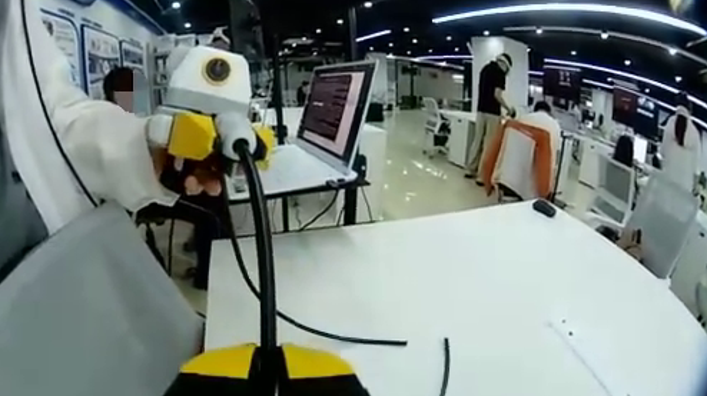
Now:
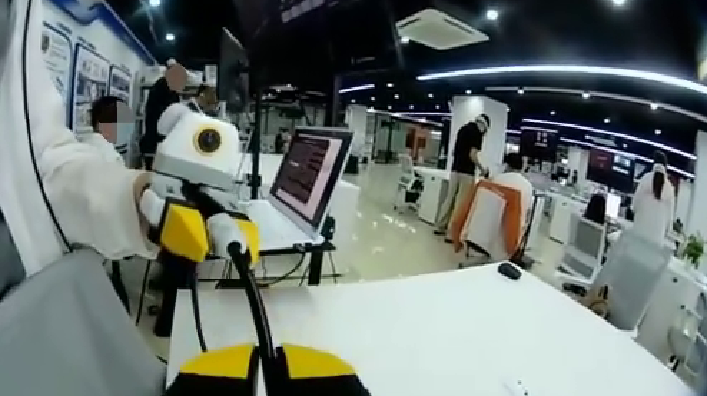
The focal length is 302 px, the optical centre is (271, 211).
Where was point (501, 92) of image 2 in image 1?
[519, 32]
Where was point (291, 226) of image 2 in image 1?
[321, 165]
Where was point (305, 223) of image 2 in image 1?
[335, 160]
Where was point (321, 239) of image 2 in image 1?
[353, 174]
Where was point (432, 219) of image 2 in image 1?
[462, 162]
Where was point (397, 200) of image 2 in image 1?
[425, 145]
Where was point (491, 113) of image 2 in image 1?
[512, 52]
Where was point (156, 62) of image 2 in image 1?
[165, 31]
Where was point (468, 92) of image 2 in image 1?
[486, 33]
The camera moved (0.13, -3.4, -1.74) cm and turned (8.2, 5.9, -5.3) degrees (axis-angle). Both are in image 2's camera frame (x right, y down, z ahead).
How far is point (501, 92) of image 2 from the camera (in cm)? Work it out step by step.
In image 1: (519, 32)
Lens distortion: too large to triangulate
Depth ≈ 455.6 cm
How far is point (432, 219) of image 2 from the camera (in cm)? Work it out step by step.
In image 1: (462, 162)
Lens distortion: too large to triangulate
Depth ≈ 372.5 cm
